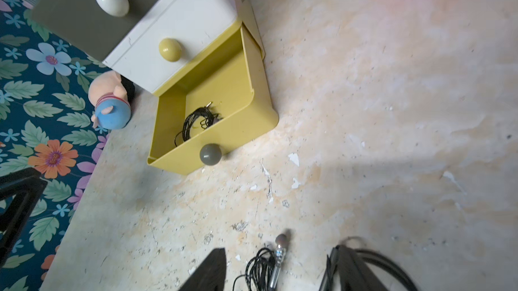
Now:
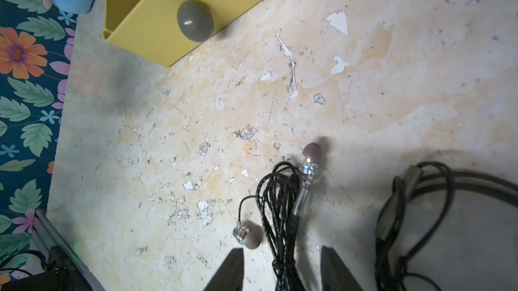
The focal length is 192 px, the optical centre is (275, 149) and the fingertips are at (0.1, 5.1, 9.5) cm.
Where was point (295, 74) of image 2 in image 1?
[271, 187]
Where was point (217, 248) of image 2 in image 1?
out of view
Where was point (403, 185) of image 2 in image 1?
[330, 262]
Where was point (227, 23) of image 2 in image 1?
[230, 151]
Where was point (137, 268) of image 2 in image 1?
out of view
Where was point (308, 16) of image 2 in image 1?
[278, 153]
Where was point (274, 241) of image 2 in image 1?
out of view
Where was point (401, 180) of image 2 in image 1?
[329, 258]
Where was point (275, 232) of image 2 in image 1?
out of view
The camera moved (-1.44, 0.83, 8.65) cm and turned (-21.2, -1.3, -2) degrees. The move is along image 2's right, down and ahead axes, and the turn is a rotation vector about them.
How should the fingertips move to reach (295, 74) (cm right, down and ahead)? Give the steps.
In image 1: (271, 187)
Lens distortion: small, but non-square pixels can throw off triangulation
Depth by eye ≈ 14.1 cm
Right of the camera ≈ 1.4 cm
Down from the camera ≈ -5.2 cm
From the fingertips = (right, down, depth) - fingertips = (1.4, -5.2, 14.1) - (0.1, 5.1, 9.5) = (1.3, -10.3, 4.6) cm
Between the fingers? no
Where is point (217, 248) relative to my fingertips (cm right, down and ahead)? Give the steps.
In image 1: out of view, so can't triangulate
Depth by eye ≈ 16.5 cm
Right of the camera ≈ -5.1 cm
Down from the camera ≈ 8.0 cm
From the fingertips = (right, down, depth) - fingertips = (-5.1, 8.0, 16.5) - (0.1, 5.1, 9.5) = (-5.2, 2.9, 7.0) cm
Between the fingers? no
